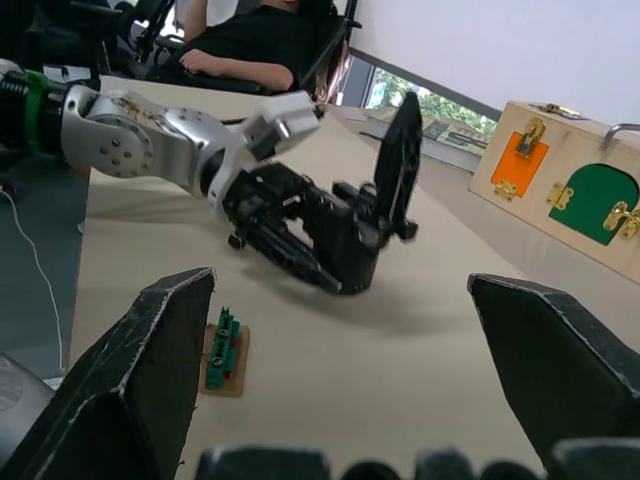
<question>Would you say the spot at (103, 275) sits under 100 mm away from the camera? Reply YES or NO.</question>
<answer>NO</answer>
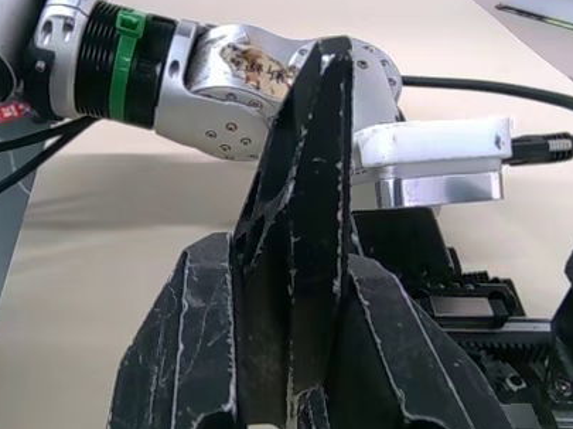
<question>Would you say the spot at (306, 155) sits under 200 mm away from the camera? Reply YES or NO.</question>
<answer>YES</answer>
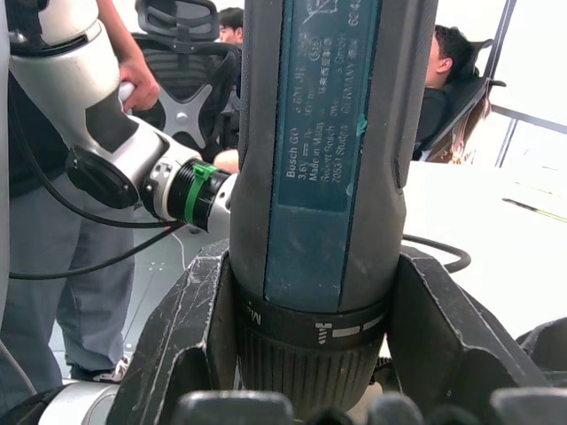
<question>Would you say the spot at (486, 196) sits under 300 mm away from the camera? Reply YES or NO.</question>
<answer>NO</answer>
